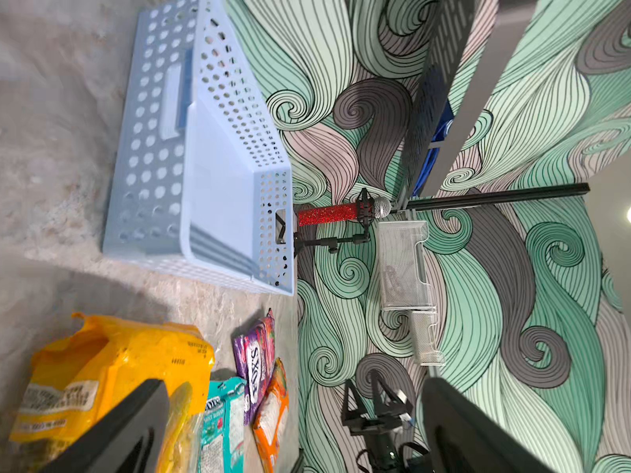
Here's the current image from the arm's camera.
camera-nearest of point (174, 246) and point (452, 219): point (174, 246)
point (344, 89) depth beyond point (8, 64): 0.418 meters
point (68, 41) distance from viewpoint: 0.181 meters
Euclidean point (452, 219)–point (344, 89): 0.642 meters
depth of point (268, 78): 0.515 meters
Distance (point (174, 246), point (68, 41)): 0.164 meters
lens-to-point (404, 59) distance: 0.515 meters
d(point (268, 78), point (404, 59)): 0.258 meters
